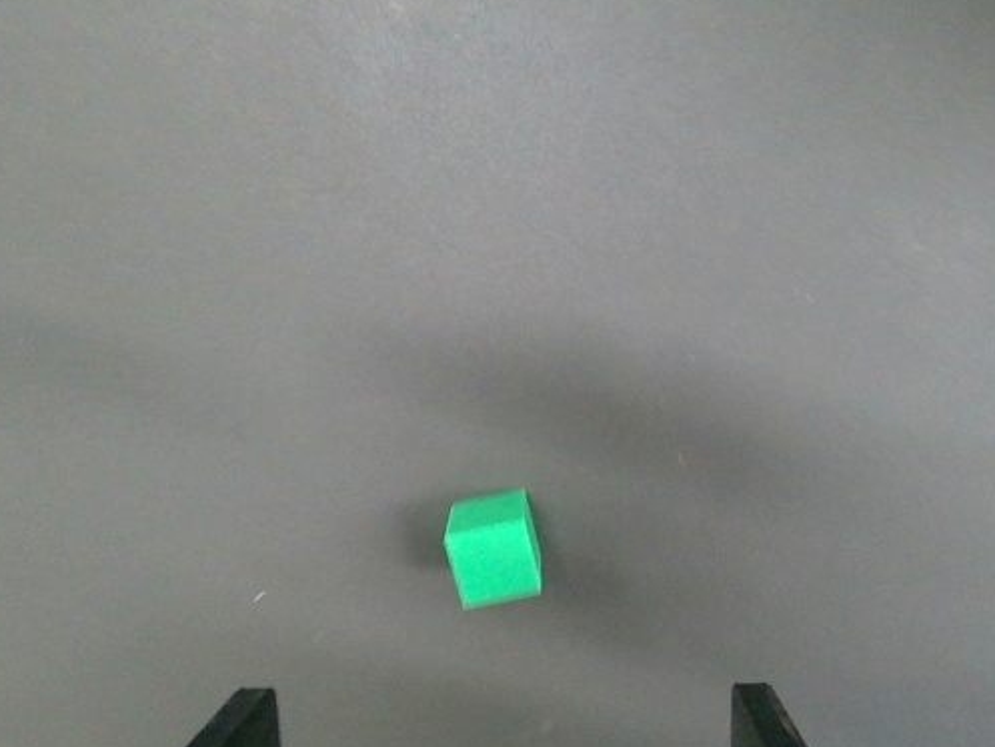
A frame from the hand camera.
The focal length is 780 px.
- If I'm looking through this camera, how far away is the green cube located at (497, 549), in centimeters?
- 32.7cm
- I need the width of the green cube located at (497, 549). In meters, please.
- 0.039m
